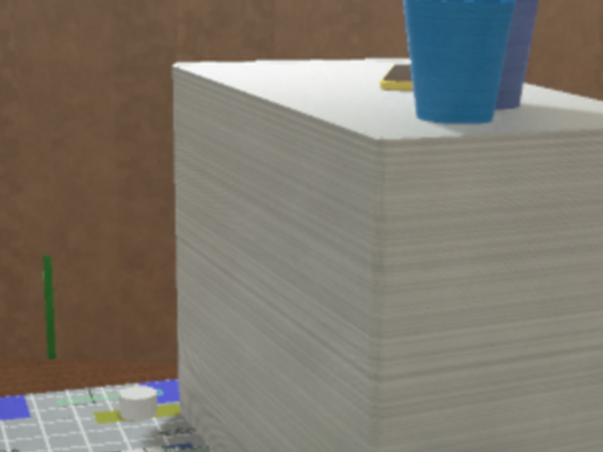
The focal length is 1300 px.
The surface at (23,414) and the cup near (456,55) are 63 centimeters apart.
Compared with the surface at (311,148), the surface at (204,350) is farther from the lens by 27 centimeters.
The actual distance between the surface at (309,186) and the surface at (569,376) is close to 23 centimeters.
The distance from the camera to the cup near (456,55) is 88 centimeters.
